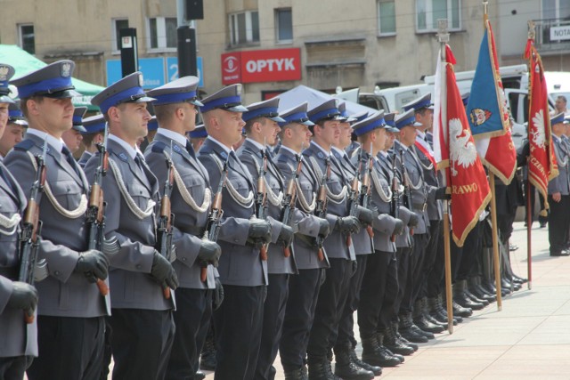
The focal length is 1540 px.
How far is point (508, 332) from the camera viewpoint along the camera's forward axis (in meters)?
14.3

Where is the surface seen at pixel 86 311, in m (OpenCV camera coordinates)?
(-0.89, 0.55, 6.91)

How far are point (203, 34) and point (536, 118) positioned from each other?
109 ft

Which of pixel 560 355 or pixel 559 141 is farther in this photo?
pixel 559 141

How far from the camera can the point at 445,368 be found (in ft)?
39.2

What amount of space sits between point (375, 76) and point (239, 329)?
39.4 meters

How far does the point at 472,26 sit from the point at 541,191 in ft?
94.2

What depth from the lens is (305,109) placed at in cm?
1102

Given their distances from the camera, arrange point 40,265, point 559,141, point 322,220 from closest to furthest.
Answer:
point 40,265 → point 322,220 → point 559,141

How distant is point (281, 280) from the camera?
981 centimetres

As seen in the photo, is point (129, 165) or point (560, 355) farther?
point (560, 355)

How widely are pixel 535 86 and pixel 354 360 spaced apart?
781 cm

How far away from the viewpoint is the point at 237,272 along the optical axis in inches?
358

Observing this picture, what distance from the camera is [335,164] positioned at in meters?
11.7

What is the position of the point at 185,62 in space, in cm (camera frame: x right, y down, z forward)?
(-100, -128, 1550)

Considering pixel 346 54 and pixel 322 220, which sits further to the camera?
pixel 346 54

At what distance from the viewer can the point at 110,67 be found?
1707 inches

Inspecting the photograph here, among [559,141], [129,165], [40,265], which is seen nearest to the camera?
[40,265]

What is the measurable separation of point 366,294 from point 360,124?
1453 millimetres

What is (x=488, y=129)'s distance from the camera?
16076 millimetres

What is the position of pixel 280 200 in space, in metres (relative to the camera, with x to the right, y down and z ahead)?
(-0.03, 0.07, 9.96)

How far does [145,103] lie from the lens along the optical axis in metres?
8.02

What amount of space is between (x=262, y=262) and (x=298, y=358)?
1492 mm
